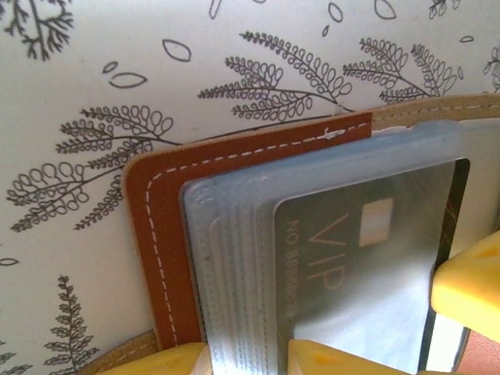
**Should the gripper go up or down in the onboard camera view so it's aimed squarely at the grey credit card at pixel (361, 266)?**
Up

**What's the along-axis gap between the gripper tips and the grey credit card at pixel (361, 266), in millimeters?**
~10 mm

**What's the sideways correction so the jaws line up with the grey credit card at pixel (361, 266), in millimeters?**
29 mm to the right

